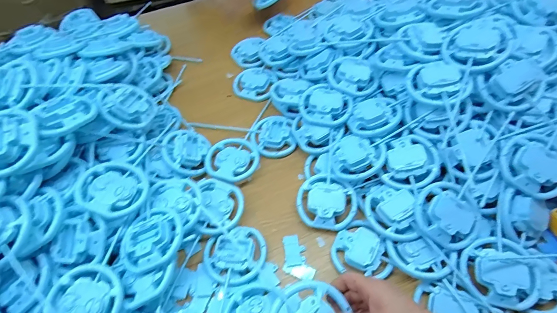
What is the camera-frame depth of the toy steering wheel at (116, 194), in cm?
51.5
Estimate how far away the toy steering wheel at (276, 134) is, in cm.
66.2
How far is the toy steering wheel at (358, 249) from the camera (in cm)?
51.1
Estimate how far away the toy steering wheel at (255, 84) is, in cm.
75.3
